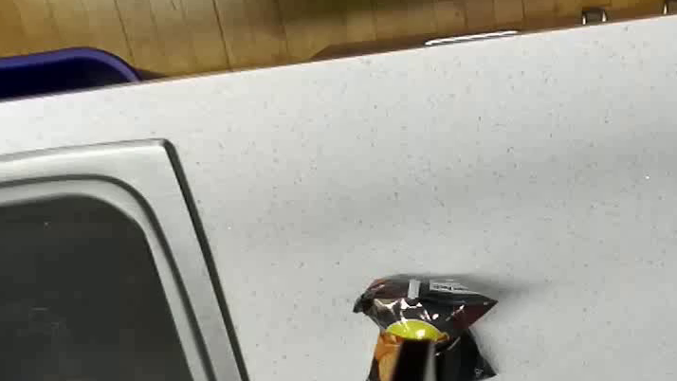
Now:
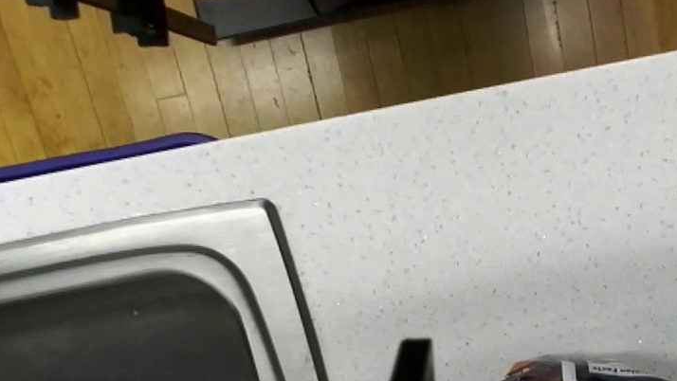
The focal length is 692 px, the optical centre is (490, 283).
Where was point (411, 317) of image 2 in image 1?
[292, 240]
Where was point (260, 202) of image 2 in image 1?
[160, 141]
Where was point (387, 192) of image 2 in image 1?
[270, 138]
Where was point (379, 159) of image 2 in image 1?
[263, 110]
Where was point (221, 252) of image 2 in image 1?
[126, 181]
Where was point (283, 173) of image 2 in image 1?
[180, 118]
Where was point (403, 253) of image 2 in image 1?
[284, 188]
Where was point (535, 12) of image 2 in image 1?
out of view
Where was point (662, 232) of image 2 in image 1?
[494, 181]
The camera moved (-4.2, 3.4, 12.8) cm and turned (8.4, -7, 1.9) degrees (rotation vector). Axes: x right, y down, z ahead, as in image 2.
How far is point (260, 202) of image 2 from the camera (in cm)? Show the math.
Match in image 1: (160, 141)
Lens distortion: small
Without the rotation = (160, 141) rotated by (-8.4, 7, -1.9) degrees = (261, 258)
Shift in y = 258 - 202 = 56 px
Pixels from centre = 258 - 283 = -25 px
Depth = (focal length · move down - pixels from centre · move ahead) / shift = (692 · 3.4 - (-25) · 12.8) / 56 = (2352.8 - (-320)) / 56 = 2672.8 / 56 = 47.7 cm
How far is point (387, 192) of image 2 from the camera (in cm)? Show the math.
Match in image 1: (270, 138)
Lens distortion: small
Without the rotation = (270, 138) rotated by (-8.4, 7, -1.9) degrees = (361, 250)
Shift in y = 250 - 192 = 58 px
Pixels from centre = 250 - 283 = -33 px
Depth = (focal length · move down - pixels from centre · move ahead) / shift = (692 · 3.4 - (-33) · 12.8) / 58 = (2352.8 - (-422.4)) / 58 = 2775.2 / 58 = 47.8 cm
